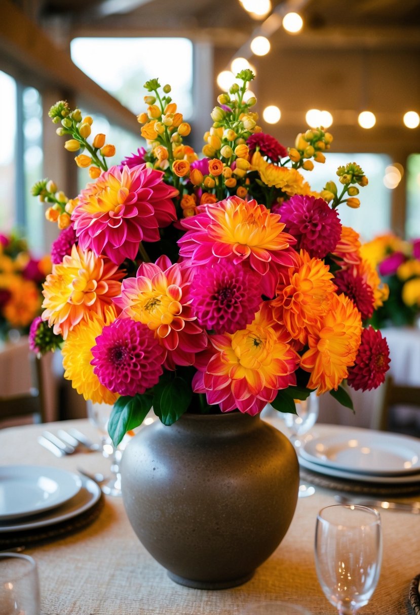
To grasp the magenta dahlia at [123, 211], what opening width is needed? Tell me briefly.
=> roughly 114 mm
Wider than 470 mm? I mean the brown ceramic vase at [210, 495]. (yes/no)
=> No
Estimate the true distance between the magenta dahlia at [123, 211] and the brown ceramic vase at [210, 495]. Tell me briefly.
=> Around 331 mm.
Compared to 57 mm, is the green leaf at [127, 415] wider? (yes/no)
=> No
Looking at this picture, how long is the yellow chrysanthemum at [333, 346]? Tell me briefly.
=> Somewhere around 110 mm.
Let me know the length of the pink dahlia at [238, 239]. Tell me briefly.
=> around 125 mm
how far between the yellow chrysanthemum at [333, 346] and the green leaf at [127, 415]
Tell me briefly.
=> Just about 239 mm.
